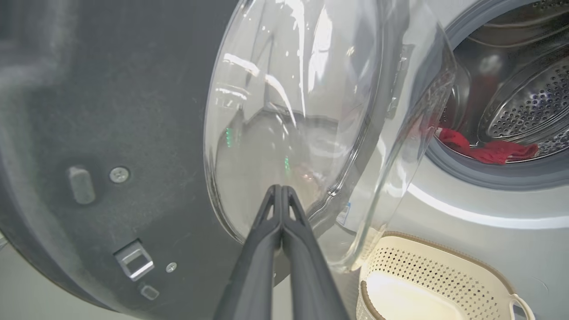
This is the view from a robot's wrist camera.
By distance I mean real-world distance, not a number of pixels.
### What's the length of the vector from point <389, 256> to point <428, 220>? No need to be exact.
approx 12 cm

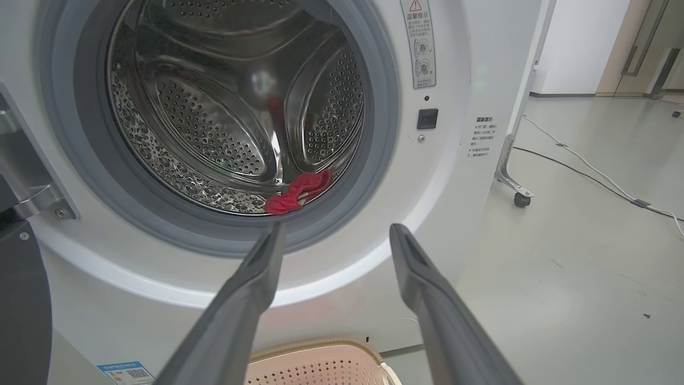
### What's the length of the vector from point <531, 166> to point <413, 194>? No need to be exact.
approx 118 cm

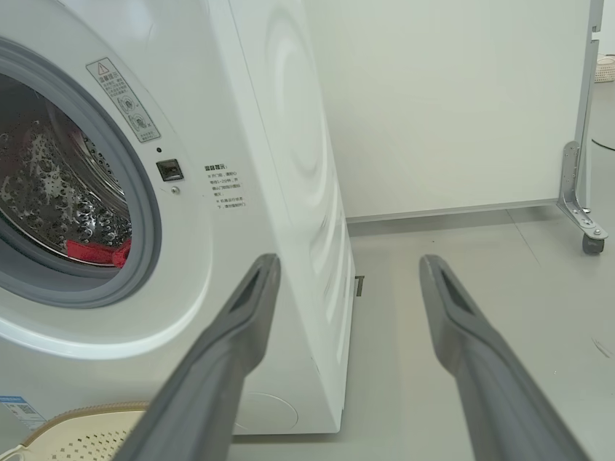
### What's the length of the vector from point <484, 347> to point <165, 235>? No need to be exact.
approx 37 cm

